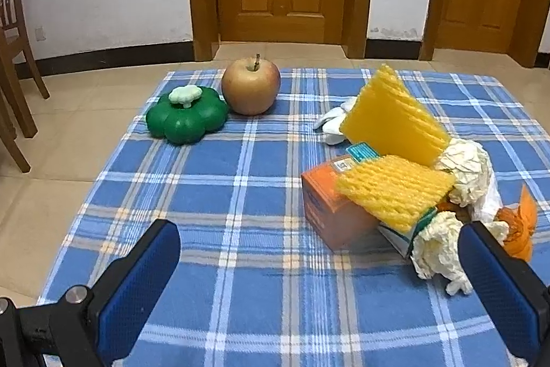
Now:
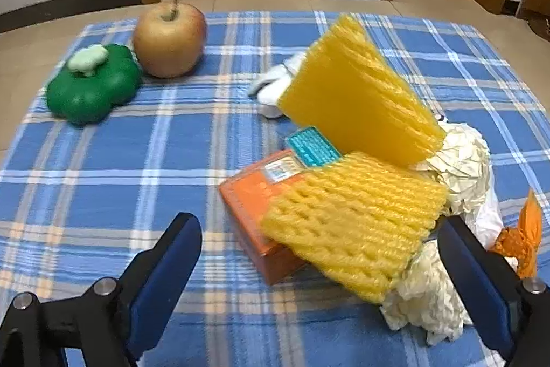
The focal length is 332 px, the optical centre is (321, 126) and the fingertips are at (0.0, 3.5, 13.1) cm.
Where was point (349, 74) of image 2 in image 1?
[387, 101]
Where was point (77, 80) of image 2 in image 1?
[176, 110]
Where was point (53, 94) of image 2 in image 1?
[154, 119]
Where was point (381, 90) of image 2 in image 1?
[407, 110]
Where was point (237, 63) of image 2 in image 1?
[303, 107]
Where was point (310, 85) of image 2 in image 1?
[362, 111]
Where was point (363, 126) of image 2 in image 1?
[397, 137]
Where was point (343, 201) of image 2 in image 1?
[385, 176]
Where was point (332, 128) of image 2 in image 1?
[377, 141]
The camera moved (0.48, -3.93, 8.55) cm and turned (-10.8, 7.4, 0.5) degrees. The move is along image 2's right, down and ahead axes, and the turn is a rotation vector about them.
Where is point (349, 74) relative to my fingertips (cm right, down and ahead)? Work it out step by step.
Match in image 1: (387, 101)
Lens distortion: small
Corrected for the turn = (387, 101) rotated by (10.8, -7.4, -0.5) degrees = (344, 37)
Shift in y = 37 − 74 = -37 px
Pixels from centre = 37 − 126 = -89 px
Depth = (focal length × move down − pixels from centre × move ahead) / shift = (332 × (-3.93) − (-89) × 8.55) / (-37) = (-1304.76 − (-760.95)) / (-37) = -543.81 / (-37) = 14.7 cm
Right of the camera = (x − centre x) × depth / focal length = (349 − 321) × 14.7 / 332 = 1.2 cm
Down from the camera = (y − centre y) × depth / focal length = (74 − 126) × 14.7 / 332 = -2.3 cm
Offset = (right, down, depth) − fingertips = (1.2, -2.3, 14.7) − (0.0, 3.5, 13.1) = (1.2, -5.8, 1.6) cm
Between the fingers? no
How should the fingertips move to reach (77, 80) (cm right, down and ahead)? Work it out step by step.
Match in image 1: (176, 110)
Lens distortion: too large to triangulate
Depth ≈ 22.1 cm
Right of the camera ≈ -20.5 cm
Down from the camera ≈ -3.9 cm
Offset = (right, down, depth) − fingertips = (-20.5, -3.9, 22.1) − (0.0, 3.5, 13.1) = (-20.5, -7.4, 9.0) cm
Between the fingers? no
